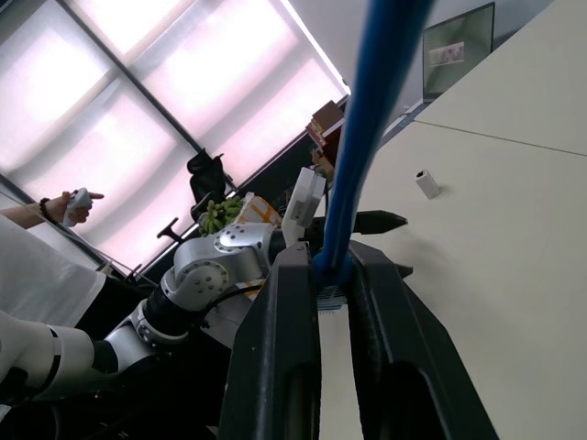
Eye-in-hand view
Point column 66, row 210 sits 39.5 inches from the camera.
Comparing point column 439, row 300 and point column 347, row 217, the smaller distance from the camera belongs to point column 347, row 217.
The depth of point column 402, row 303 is 2.6 inches.
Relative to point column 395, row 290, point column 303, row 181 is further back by 10.4 inches.
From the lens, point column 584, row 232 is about 11.1 inches away.
